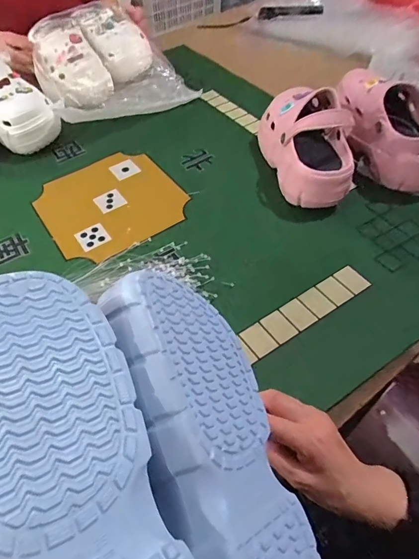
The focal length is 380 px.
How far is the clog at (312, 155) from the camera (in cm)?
59.7
